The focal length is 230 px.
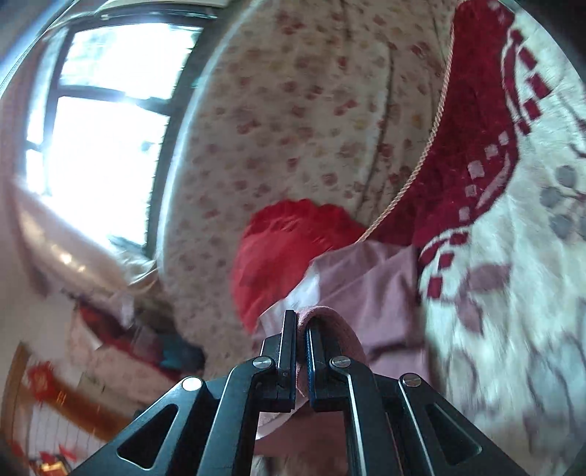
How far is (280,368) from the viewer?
78mm

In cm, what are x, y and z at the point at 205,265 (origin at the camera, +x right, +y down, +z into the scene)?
(-28.1, 1.8, 67.5)

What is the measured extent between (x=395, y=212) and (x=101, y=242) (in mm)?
1370

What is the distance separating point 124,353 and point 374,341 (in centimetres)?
140.0

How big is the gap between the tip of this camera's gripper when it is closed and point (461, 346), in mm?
159

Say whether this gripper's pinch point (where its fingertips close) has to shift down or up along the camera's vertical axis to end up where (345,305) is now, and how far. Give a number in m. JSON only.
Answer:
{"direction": "down", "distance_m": 0.028}

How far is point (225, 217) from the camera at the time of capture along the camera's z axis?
56.5 cm

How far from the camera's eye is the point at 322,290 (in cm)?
35.1

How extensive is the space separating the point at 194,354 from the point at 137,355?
1.186 ft

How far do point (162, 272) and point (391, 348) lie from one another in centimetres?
85.8

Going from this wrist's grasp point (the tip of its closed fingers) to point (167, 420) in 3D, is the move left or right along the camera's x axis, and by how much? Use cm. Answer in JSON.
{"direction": "left", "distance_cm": 4.2}

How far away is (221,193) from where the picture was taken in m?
0.531

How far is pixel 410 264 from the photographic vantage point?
0.248 metres

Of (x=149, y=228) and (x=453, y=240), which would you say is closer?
(x=453, y=240)

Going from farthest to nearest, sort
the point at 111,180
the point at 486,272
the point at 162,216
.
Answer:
the point at 111,180 > the point at 162,216 > the point at 486,272

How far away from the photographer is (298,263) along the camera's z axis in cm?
39.6

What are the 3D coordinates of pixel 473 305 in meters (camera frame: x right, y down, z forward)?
(0.165, 0.042, 0.158)

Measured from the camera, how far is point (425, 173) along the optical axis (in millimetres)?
260

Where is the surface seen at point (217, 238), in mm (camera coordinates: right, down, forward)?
(-216, -58, 606)

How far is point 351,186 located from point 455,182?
198 mm

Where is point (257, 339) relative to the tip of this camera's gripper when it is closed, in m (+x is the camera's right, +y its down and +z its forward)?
(-0.081, 0.137, 0.331)

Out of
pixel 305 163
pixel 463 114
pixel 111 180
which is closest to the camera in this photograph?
pixel 463 114

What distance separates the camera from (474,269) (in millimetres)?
171

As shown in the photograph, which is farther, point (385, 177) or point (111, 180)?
point (111, 180)

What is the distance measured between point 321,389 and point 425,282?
216 millimetres

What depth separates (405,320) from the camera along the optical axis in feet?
0.706

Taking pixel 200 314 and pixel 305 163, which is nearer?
pixel 305 163
